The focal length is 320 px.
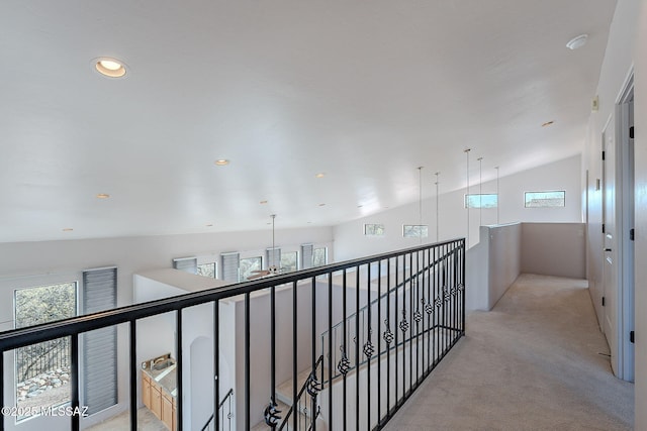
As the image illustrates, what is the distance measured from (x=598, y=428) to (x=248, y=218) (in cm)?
675

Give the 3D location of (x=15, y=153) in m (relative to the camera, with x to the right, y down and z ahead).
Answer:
(-2.58, -0.52, 2.65)

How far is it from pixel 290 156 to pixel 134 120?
1.81m

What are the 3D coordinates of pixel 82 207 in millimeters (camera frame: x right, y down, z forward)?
(-3311, -111, 4352)

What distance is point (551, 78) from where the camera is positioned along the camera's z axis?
130 inches

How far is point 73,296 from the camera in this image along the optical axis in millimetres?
6090

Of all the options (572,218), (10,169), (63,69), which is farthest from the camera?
(572,218)

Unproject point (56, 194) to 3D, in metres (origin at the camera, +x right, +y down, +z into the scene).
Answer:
(-3.13, -0.25, 3.71)

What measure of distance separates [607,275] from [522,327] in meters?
1.00

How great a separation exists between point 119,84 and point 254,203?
4181mm

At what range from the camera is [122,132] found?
2.64 m

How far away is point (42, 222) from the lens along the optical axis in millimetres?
4637

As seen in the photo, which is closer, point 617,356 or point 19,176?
point 617,356

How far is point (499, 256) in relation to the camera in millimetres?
4883

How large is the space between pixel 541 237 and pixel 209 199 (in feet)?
22.0

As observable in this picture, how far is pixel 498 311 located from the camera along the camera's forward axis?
4094mm

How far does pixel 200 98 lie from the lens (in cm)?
238

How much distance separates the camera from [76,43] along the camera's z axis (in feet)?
5.55

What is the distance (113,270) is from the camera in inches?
252

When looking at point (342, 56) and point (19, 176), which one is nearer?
point (342, 56)

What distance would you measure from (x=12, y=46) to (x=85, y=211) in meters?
3.50

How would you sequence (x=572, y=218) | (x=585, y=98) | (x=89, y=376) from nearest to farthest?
1. (x=585, y=98)
2. (x=89, y=376)
3. (x=572, y=218)
